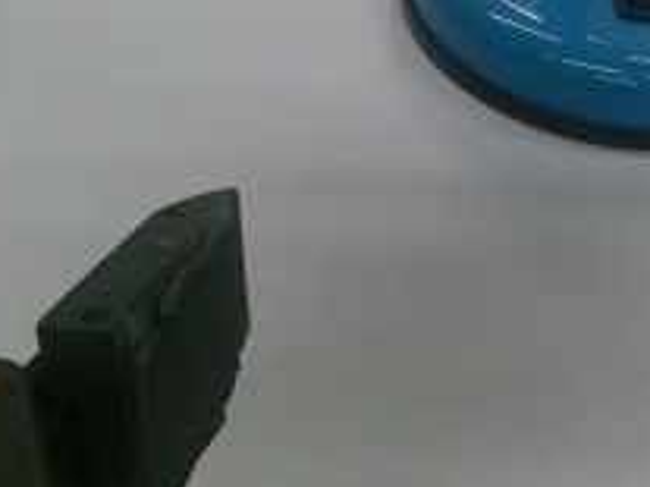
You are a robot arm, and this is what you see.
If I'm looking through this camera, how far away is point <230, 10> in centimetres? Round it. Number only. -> 23
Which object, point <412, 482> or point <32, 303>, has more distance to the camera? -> point <32, 303>
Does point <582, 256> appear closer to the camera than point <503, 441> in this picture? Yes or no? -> No
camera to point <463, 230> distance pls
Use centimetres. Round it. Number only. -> 17
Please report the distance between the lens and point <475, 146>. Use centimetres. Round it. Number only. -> 19
